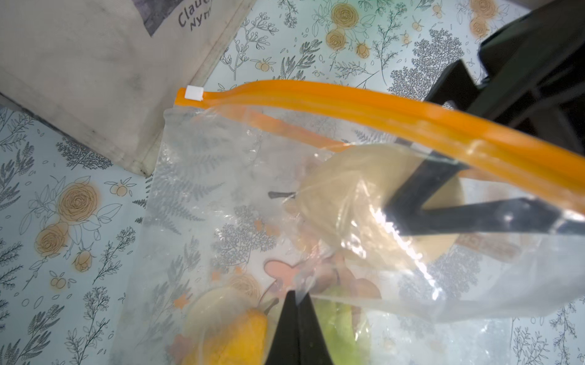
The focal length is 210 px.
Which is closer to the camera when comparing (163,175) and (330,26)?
(163,175)

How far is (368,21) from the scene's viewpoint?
29.4cm

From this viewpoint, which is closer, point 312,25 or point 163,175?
point 163,175

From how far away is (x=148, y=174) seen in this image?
0.233m

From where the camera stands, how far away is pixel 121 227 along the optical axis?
224mm

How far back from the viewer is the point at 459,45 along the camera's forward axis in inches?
11.81

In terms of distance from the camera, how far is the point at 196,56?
23.1 cm

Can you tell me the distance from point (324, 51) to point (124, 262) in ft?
1.094

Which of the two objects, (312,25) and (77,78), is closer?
(77,78)

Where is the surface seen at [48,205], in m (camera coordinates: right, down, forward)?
(-0.257, 0.022, 0.222)

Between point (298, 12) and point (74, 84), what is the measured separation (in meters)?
0.264

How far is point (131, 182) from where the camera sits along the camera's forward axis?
23.2 cm

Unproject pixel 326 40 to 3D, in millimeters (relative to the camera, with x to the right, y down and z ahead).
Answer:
(47, -182, 283)

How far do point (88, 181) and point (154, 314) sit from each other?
15.2 cm

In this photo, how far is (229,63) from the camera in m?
0.266

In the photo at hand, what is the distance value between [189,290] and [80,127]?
167 millimetres

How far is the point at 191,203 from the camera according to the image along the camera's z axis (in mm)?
234
